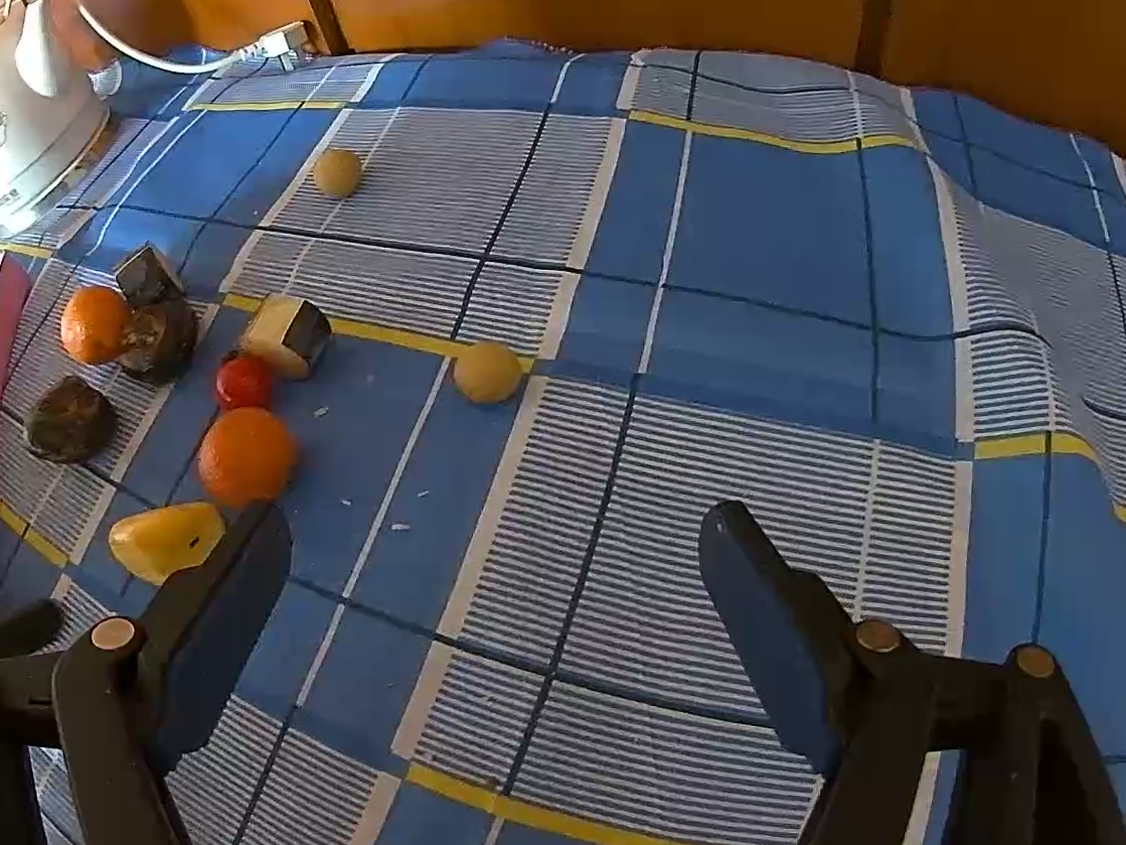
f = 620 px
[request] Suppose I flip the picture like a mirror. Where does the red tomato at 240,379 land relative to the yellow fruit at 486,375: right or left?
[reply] Right.
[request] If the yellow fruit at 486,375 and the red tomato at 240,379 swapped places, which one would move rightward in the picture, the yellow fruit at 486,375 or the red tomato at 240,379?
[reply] The red tomato.
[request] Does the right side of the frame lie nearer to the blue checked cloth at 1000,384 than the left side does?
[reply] Yes.
